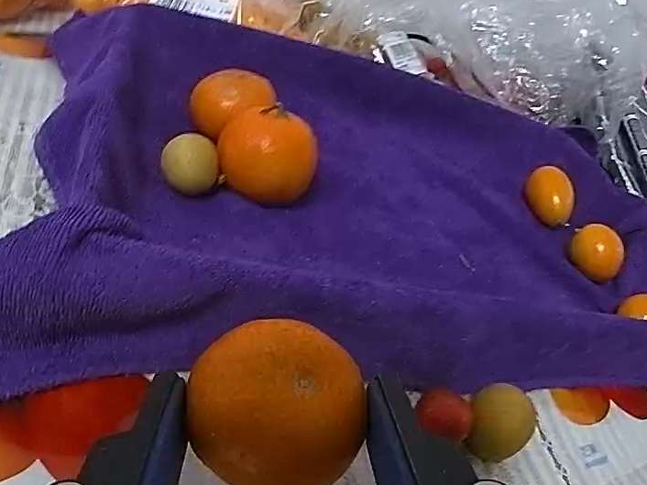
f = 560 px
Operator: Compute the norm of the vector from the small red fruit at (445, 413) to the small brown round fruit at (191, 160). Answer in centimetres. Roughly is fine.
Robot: About 13 cm, straight-line.
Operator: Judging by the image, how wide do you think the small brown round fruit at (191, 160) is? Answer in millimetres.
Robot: My estimate is 23 mm.
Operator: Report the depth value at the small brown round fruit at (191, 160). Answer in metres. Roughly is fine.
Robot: Close to 0.22 m.
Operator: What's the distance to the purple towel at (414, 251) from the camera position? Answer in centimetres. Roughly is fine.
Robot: That's 26 cm.
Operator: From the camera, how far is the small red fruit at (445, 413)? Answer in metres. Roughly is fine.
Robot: The camera is 0.17 m from the small red fruit at (445, 413).
